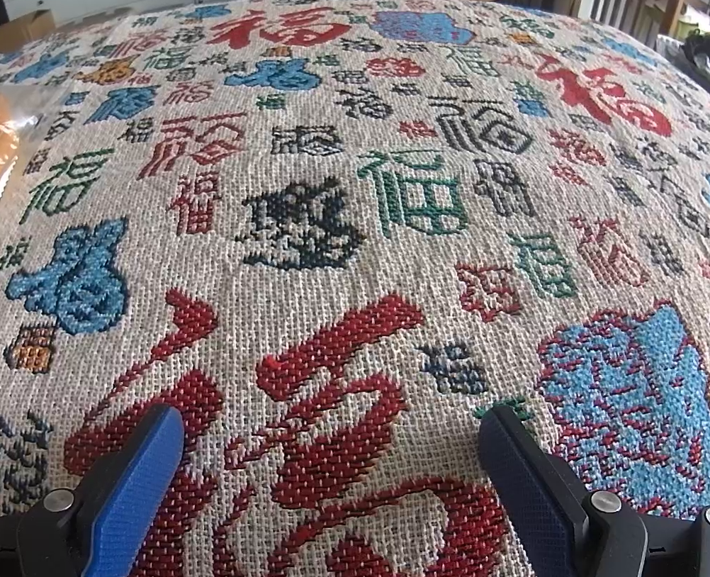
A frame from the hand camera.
How far does the surface at (289, 248) lie from the point of view of this shot? (Unit: cm)
Answer: 15.8cm.
Less than 18cm between the lens and the surface at (555, 452)?
Answer: Yes.
Camera-to-surface at (72, 251) range? (Unit: cm)
Answer: 15.2cm.
What is the distance between the camera and the surface at (229, 476)? (Unit: cm)
Answer: 10.6cm.
Camera distance of the surface at (76, 109)? (Unit: cm)
Answer: 23.3cm.
What is the distance between the camera and the surface at (542, 302)? (Unit: cm)
Answer: 14.7cm.
Determine whether the surface at (463, 173) is positioned at a distance of less than 10cm from the camera.
Answer: No.
